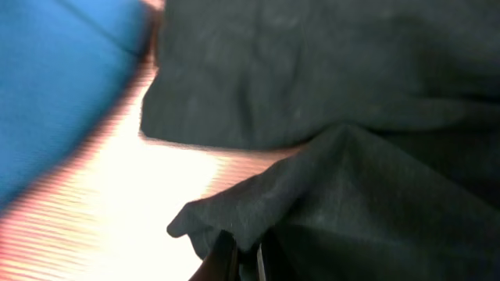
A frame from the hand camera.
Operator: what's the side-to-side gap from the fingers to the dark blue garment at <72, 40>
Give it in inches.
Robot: Left: 3 inches
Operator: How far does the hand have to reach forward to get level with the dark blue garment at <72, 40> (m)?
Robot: 0.04 meters
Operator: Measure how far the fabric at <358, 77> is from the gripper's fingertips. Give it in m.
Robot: 0.07 meters
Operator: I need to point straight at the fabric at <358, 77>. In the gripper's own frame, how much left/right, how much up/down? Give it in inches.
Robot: Right: 2 inches, up: 2 inches
